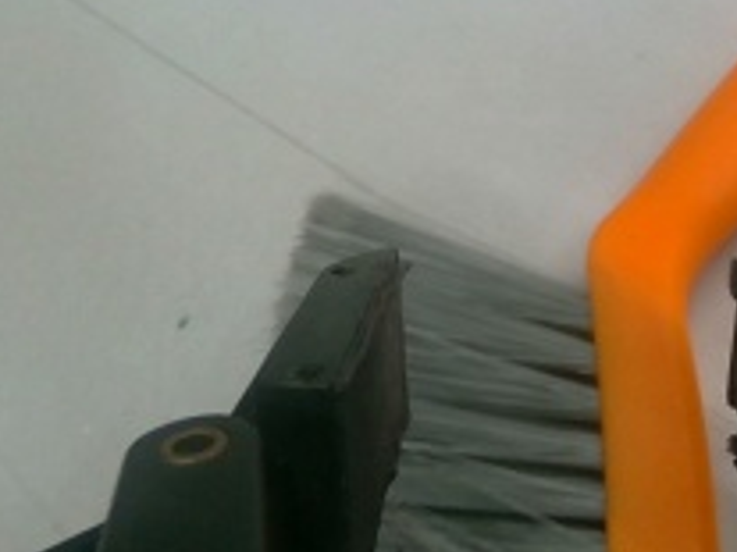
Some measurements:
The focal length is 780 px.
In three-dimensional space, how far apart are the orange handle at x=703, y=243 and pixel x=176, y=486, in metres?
That's roughly 0.100 metres.
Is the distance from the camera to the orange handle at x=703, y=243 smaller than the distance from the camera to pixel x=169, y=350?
yes
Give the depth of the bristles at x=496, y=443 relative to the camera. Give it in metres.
The bristles at x=496, y=443 sits about 0.129 metres away.
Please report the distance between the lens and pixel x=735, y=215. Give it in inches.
I'd estimate 5.1 inches.
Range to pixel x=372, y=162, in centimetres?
Approximately 17.8 centimetres.
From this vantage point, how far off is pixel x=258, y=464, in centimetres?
Depth: 6.8 centimetres.
